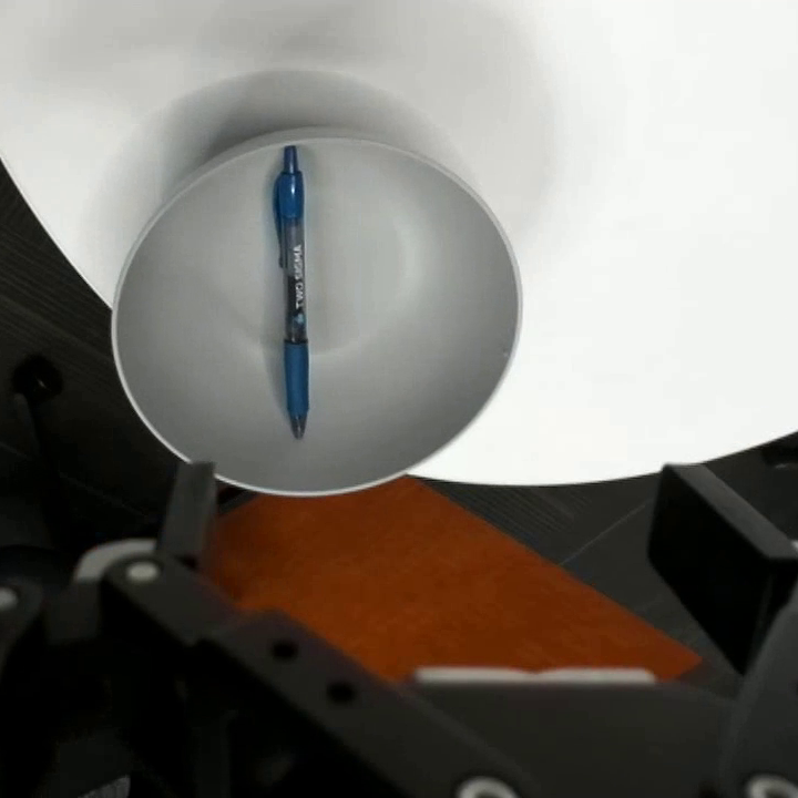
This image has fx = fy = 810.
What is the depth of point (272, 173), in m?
0.370
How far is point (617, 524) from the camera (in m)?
1.559
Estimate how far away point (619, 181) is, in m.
0.395
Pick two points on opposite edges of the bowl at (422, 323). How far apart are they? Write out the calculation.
Real size ≈ 16.7 cm
Edge pixels: (255, 490), (375, 140)
Apparent size = √((375 − 255)² + (490 − 140)²) = 370 px
